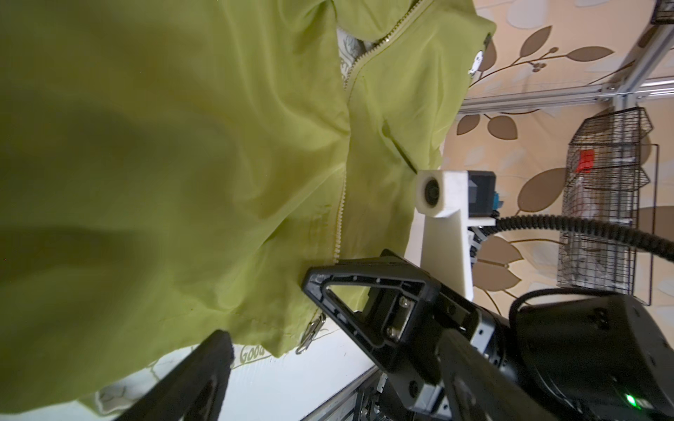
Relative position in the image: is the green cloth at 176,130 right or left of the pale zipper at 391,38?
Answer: left
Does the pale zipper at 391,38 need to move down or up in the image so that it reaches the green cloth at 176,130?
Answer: down
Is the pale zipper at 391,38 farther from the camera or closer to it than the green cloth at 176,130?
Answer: farther
